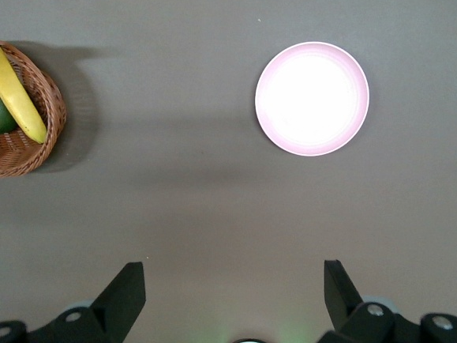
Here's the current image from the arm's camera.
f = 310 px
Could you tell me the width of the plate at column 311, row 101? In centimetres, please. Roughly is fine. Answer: roughly 20 centimetres
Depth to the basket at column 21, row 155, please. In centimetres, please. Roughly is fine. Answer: roughly 59 centimetres
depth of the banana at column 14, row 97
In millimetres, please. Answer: roughly 513 millimetres
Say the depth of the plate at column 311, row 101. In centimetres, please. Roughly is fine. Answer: roughly 55 centimetres
